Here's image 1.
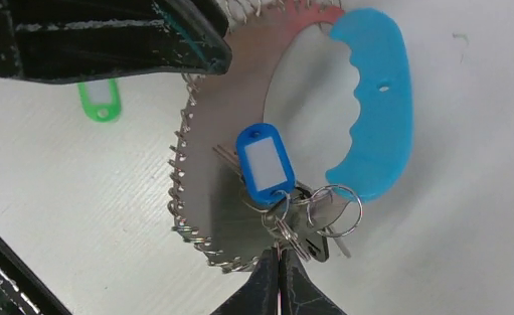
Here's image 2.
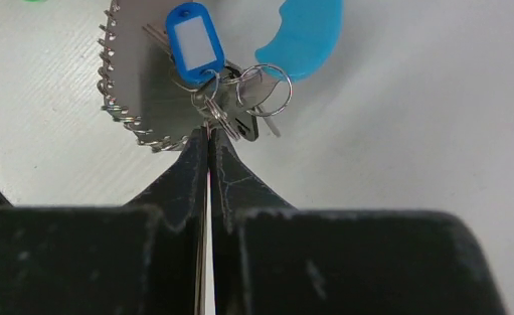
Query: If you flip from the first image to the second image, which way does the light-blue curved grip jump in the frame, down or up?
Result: up
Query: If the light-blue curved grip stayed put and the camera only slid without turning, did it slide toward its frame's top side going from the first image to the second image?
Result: no
